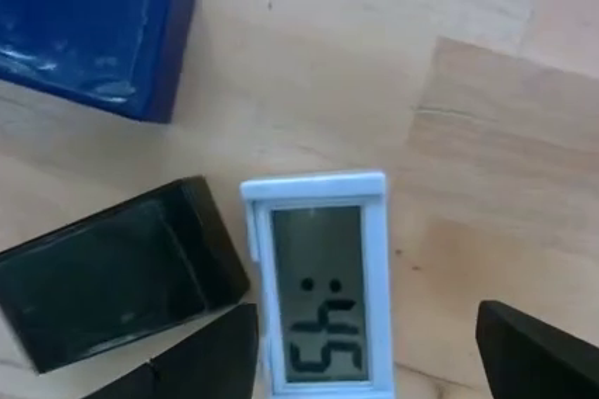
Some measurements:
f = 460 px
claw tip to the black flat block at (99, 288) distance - 73 millimeters
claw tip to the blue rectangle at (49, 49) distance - 100 millimeters
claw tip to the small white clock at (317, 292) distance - 19 millimeters
